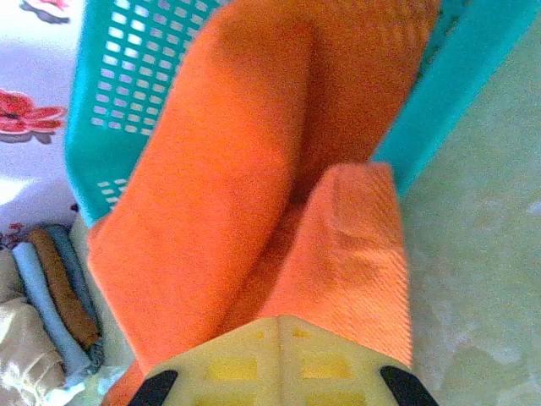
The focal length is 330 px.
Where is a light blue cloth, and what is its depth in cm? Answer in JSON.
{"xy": [76, 359], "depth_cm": 47.8}
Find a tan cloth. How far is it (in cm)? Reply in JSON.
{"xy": [30, 361], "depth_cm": 45.6}
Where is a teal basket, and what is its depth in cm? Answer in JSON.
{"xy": [136, 41], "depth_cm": 25.6}
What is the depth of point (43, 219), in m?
0.590
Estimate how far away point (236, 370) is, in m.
0.072
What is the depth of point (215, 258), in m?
0.173
